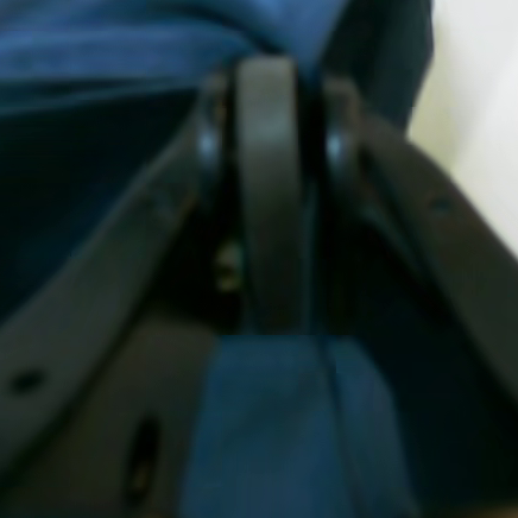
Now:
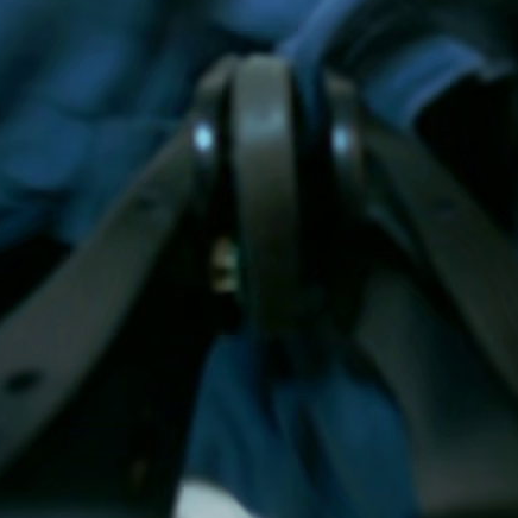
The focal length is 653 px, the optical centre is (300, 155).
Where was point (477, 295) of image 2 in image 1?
on the gripper
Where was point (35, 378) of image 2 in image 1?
on the gripper
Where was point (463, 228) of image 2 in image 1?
on the gripper
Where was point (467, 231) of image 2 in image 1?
on the gripper
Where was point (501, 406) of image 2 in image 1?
on the gripper
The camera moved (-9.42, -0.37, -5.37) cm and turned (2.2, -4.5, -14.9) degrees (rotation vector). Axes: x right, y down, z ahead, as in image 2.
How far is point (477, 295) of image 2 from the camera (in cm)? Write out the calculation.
In image 1: it moves with the camera, so can't triangulate
Depth by eye ≈ 6.8 cm
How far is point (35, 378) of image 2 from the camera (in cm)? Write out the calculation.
In image 1: it moves with the camera, so can't triangulate
Depth by eye ≈ 5.7 cm
